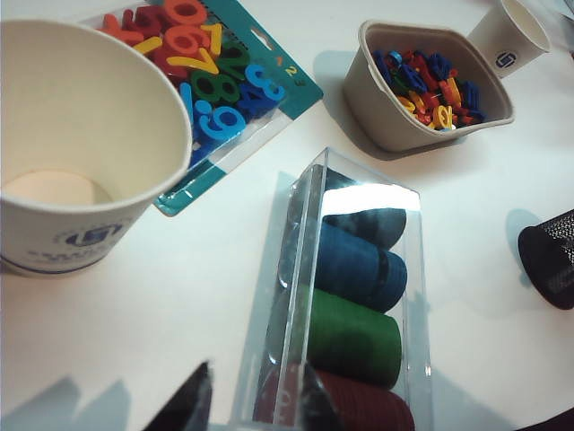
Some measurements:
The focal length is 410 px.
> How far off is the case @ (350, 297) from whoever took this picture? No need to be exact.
It's roughly 22 cm from the lens.
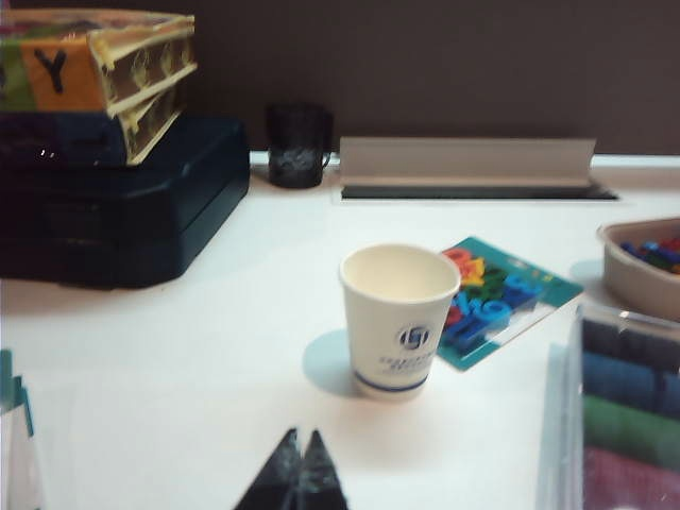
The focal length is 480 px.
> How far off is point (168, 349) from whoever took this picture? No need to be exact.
It's roughly 36 cm from the lens.
